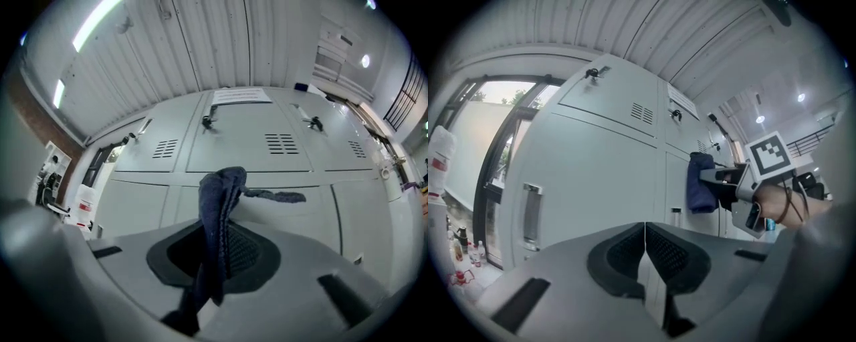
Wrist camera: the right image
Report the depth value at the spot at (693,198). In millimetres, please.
217 mm

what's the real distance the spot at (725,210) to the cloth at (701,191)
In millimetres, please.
307 mm

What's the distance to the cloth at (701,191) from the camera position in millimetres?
211 mm

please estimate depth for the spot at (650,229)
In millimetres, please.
94 mm

